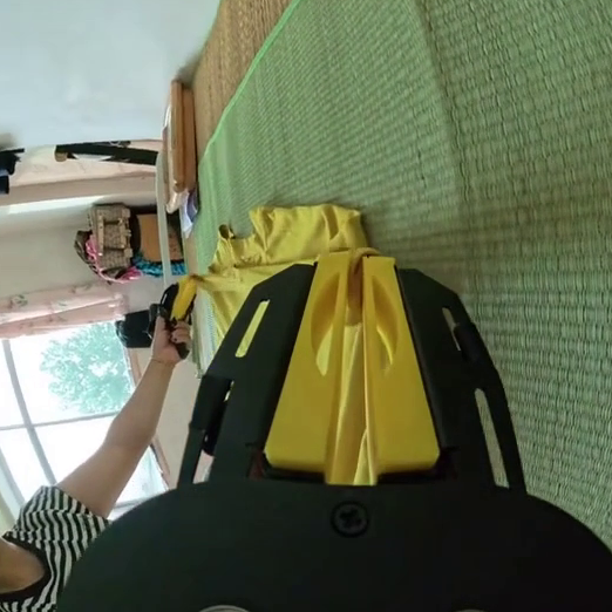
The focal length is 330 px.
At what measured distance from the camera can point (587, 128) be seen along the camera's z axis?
92mm

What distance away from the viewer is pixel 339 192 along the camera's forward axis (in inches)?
10.75

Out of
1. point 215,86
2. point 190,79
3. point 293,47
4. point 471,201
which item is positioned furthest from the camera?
point 190,79

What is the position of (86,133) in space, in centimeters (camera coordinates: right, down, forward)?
(-95.0, -67.6, 109.8)

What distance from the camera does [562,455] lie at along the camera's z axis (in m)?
0.140

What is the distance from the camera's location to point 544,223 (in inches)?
4.87

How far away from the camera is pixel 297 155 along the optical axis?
1.084ft

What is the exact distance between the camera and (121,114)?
100.6cm

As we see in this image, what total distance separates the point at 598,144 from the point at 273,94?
0.371 metres

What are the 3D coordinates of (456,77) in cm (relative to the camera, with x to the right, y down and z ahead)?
(8.2, -12.7, 14.2)

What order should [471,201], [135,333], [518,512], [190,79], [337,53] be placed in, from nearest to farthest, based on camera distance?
1. [518,512]
2. [471,201]
3. [337,53]
4. [190,79]
5. [135,333]

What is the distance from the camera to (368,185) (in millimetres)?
238

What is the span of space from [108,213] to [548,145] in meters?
2.914

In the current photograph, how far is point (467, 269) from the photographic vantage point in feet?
0.565

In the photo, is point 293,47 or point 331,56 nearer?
point 331,56

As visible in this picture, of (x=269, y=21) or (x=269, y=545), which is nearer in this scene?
(x=269, y=545)

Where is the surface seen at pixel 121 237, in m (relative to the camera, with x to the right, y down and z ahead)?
(-1.516, -0.513, 2.437)

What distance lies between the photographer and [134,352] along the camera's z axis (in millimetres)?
3433

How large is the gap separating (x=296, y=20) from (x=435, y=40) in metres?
0.231

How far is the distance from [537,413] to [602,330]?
65mm

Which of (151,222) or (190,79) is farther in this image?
(151,222)

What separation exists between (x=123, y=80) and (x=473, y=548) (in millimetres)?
1192

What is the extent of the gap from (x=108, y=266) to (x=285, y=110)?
8.658 ft
